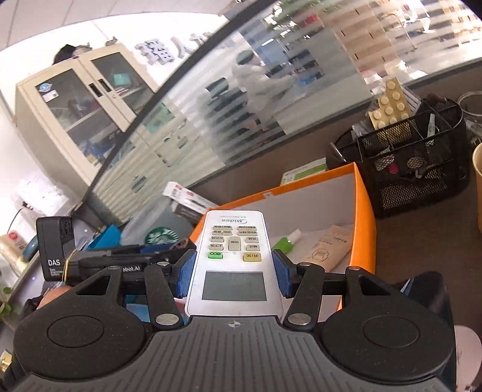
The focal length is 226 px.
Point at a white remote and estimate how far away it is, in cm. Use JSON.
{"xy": [233, 259], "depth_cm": 11.4}
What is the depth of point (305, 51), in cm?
27.5
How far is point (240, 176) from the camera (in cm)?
48.7
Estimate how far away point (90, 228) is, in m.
1.163
